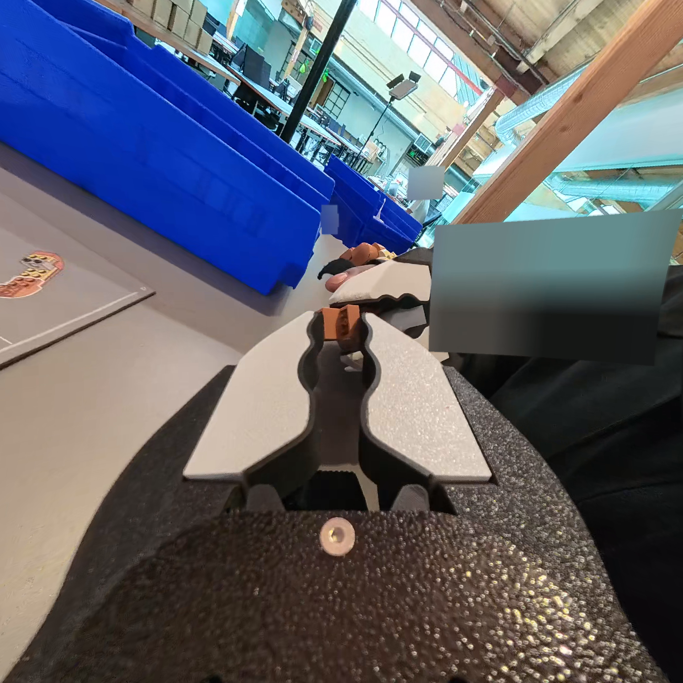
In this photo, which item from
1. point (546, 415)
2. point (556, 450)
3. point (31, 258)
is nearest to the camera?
point (31, 258)

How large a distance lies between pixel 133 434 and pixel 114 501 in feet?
0.335

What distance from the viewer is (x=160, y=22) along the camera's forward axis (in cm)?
189.3

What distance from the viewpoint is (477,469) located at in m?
0.064

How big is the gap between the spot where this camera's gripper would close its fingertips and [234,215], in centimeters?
16.2

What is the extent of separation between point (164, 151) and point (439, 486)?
27.7 cm

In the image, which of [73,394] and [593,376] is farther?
[593,376]

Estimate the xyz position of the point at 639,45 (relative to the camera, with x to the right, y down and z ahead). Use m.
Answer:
(1.153, -1.146, 1.110)

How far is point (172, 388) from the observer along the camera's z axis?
0.169 m

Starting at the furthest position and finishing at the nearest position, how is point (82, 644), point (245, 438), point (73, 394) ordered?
point (73, 394)
point (245, 438)
point (82, 644)

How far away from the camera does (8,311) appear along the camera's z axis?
0.143 meters

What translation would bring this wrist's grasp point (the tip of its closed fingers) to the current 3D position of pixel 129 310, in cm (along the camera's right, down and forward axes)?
(-13.9, -0.9, 4.6)

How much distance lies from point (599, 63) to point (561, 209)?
364.7cm

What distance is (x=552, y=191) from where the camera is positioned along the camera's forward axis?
4.207 m

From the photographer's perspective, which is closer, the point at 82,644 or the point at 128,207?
the point at 82,644

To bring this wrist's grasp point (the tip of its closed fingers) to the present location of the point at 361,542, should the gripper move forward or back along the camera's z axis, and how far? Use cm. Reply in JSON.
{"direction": "back", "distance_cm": 9.4}

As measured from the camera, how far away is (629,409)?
218 millimetres

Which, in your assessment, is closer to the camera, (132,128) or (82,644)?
(82,644)

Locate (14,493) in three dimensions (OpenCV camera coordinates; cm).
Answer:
(-12.1, 5.6, 10.6)

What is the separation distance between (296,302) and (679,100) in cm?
417.9

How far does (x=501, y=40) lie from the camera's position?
12.272 ft

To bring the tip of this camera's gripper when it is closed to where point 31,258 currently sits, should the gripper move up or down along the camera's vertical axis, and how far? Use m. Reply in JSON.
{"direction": "up", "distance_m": 0.038}

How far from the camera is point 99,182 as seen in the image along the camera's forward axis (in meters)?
0.234

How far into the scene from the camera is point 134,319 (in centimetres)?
18.5

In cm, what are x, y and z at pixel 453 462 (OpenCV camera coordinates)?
(2.5, 2.7, 6.5)

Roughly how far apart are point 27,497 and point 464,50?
6.157 meters

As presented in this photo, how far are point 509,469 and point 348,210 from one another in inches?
32.05
